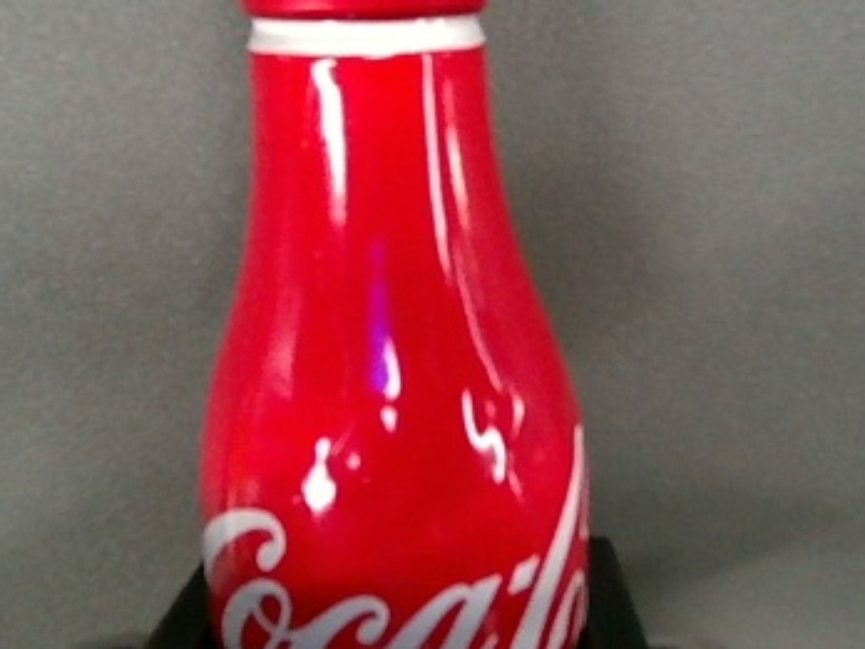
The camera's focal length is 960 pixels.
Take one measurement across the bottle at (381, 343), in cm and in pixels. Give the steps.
True size ~ 4.1 cm
Endpoints: (222, 343), (555, 343)
Size in pixels = 555 - 222 = 333 px
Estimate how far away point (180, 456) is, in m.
0.153
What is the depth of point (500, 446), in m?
0.110
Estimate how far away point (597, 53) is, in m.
0.138
